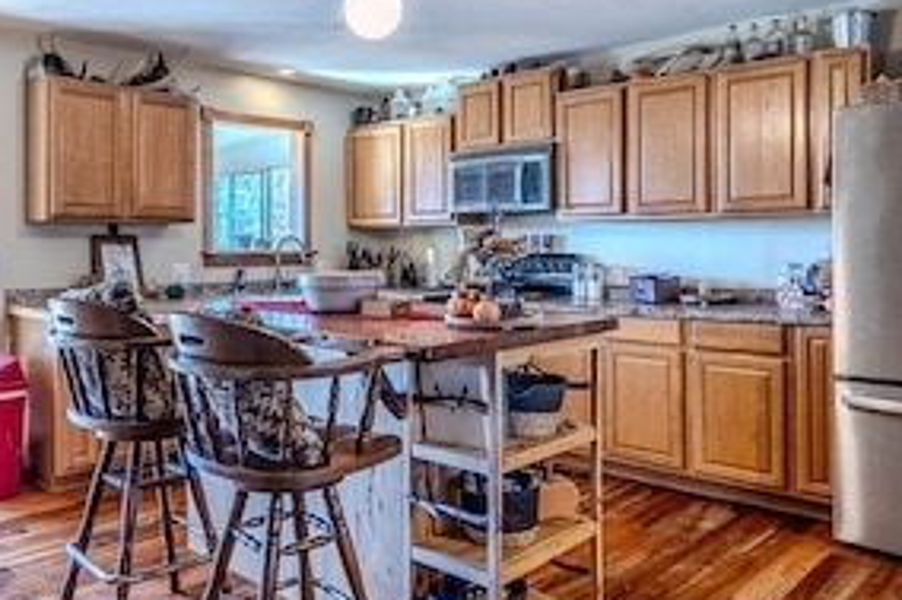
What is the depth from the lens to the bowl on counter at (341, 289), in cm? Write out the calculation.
Opposite edges: (297, 282), (385, 282)
True size across the view ≈ 28.4 cm
Size in the image = 385 - 297 = 88 px
Focal length ≈ 820 px
Distance from the camera = focal length * true size / size in the image = 820 * 28.4 / 88 = 264.6 cm
